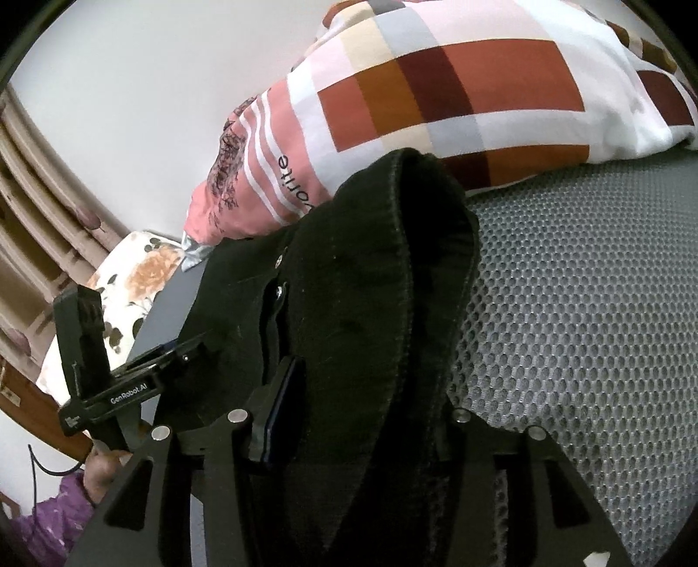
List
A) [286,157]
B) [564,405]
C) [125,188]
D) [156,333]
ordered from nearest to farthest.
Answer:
1. [564,405]
2. [286,157]
3. [156,333]
4. [125,188]

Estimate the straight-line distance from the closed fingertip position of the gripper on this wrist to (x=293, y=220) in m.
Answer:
0.20

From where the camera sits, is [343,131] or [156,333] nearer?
[343,131]

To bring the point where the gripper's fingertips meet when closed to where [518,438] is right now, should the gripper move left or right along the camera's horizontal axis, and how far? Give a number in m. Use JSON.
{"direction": "right", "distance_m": 0.056}

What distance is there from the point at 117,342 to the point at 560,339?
0.79 meters

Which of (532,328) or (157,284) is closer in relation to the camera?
(532,328)

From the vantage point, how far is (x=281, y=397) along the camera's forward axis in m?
0.09

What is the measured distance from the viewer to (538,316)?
4.50 inches

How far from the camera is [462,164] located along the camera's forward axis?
6.84 inches

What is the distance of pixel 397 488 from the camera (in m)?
0.07

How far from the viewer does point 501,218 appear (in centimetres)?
15.8

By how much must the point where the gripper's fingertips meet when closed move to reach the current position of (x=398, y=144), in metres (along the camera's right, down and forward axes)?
(0.039, -0.150, 0.048)

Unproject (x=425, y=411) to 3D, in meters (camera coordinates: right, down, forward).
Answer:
(0.027, 0.038, 0.082)

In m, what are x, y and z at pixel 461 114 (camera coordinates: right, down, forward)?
(0.085, -0.132, 0.150)

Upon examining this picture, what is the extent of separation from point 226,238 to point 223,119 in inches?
9.59

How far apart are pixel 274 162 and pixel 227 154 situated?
11.7 cm

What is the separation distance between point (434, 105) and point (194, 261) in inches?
20.03

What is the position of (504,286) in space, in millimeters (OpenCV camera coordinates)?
(91, -5, 135)

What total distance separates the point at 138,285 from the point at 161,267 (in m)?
0.09

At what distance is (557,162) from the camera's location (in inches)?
5.82

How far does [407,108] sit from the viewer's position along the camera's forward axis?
16.1 centimetres

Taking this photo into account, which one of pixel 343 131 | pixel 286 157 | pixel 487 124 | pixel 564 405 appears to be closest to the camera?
pixel 564 405

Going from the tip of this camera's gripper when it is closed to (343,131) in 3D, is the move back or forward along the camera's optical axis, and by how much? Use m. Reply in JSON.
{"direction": "forward", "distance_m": 0.058}

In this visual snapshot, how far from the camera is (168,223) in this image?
2.126 feet

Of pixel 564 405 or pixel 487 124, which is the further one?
pixel 487 124

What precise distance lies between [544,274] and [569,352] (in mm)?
48

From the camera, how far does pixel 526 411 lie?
0.10 m
